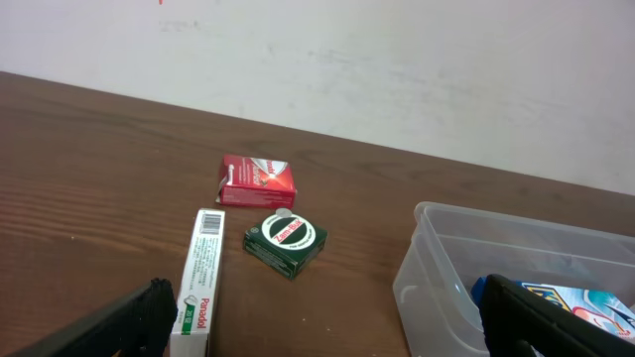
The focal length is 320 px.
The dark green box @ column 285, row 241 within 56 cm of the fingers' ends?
yes

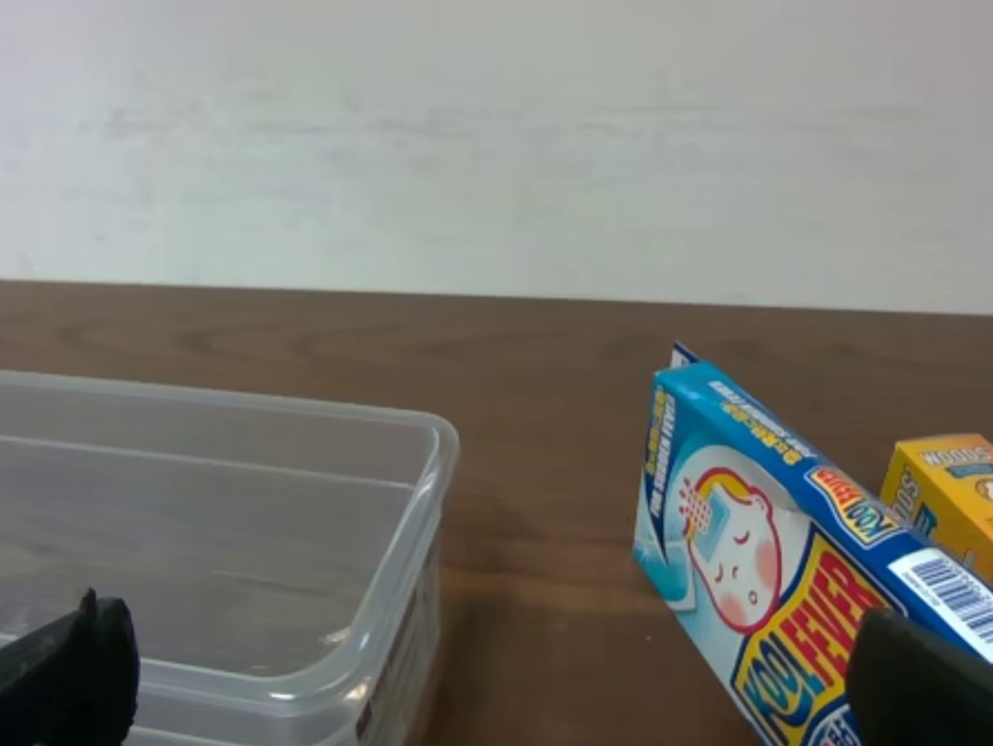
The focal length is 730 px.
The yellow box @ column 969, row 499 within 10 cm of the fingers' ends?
no

